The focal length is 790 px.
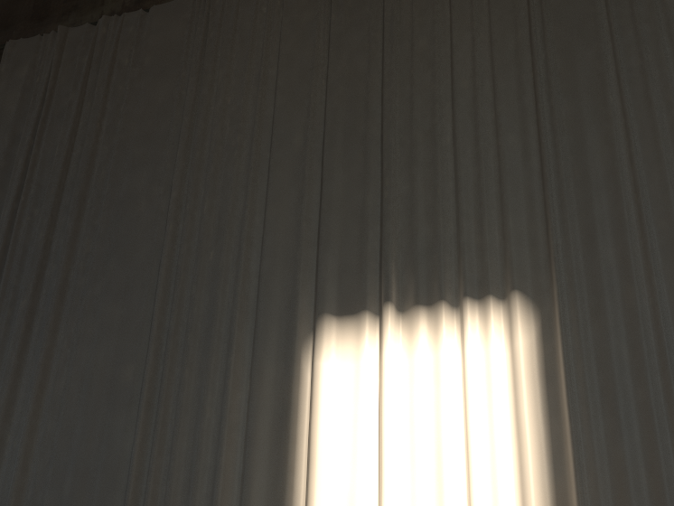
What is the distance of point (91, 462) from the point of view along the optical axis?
6646mm

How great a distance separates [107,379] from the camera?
704cm

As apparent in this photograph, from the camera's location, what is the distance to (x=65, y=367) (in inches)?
287

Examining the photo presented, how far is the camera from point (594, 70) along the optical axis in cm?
705

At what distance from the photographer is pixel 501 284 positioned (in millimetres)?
6305

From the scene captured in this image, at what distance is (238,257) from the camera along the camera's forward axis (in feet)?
23.7

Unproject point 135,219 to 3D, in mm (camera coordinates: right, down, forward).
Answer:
(-1942, -307, 7940)

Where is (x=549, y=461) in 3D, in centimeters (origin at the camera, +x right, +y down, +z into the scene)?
(150, 146, 540)

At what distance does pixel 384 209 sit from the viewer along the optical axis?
6951mm

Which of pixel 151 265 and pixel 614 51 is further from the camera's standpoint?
pixel 151 265

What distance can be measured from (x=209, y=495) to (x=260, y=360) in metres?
1.17

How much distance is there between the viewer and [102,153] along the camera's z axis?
28.2ft

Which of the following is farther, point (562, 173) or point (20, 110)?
point (20, 110)

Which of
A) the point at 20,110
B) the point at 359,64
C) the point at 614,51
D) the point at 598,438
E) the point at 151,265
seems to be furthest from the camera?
the point at 20,110

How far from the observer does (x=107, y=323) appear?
735cm

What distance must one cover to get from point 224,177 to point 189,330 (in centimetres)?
164

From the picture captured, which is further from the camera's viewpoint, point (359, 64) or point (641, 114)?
point (359, 64)

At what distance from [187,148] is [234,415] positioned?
2.99 metres

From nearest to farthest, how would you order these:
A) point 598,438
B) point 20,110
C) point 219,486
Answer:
1. point 598,438
2. point 219,486
3. point 20,110

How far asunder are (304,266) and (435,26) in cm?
274

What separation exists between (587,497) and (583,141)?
301 cm

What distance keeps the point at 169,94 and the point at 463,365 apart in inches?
179

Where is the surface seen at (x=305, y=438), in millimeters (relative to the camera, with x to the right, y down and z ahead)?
(-251, 1461, 6168)
